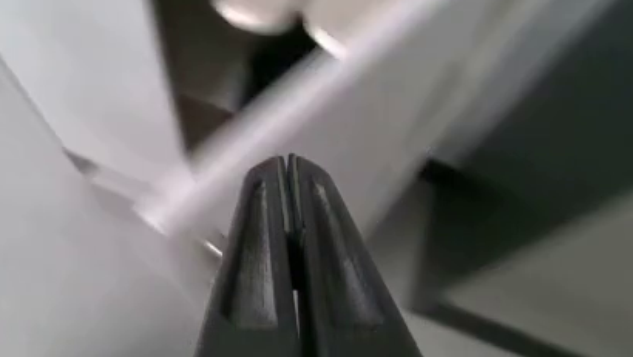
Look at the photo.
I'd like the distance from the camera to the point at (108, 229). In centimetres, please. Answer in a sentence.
The point at (108, 229) has a depth from the camera of 100.8 centimetres.
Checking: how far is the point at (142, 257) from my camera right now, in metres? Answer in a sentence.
The point at (142, 257) lies at roughly 0.999 metres from the camera.
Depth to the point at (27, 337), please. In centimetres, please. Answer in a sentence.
The camera is separated from the point at (27, 337) by 92.6 centimetres.
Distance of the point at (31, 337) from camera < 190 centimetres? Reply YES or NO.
YES.
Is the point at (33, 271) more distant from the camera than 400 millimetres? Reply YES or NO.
YES.
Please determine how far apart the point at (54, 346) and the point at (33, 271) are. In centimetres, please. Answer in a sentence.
Going straight from the point at (54, 346) to the point at (33, 271) covers 16.3 centimetres.
